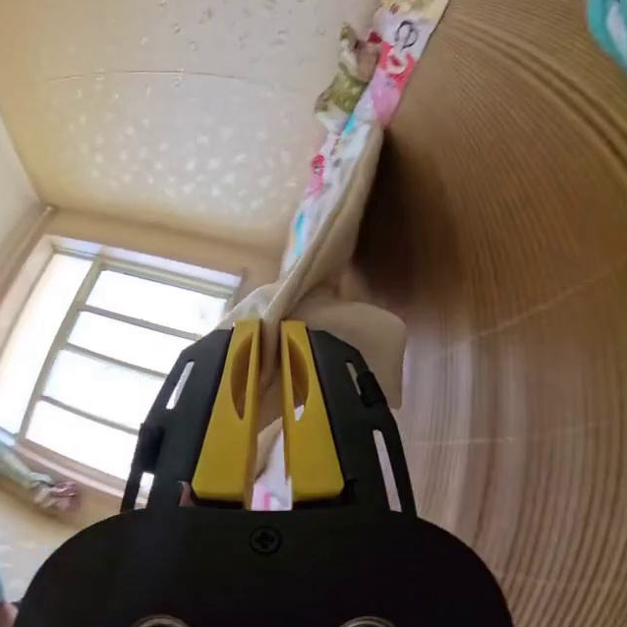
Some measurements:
From the lens, pixel (446, 334) is about 0.3 m away.
The estimated depth of pixel (453, 222) from the camera is 0.3 m.
As the crow flies, pixel (212, 142) to pixel (451, 189) is 1.5 m.
From pixel (453, 222) to pixel (65, 287) it is 2.6 m.
Weighing pixel (212, 142) against pixel (65, 287) for camera distance, the nearer is pixel (212, 142).
Looking at pixel (451, 189) and pixel (190, 156), what sits nearer the lens is pixel (451, 189).
Relative to the camera, pixel (43, 431) sits at a depth of 1.2 m.
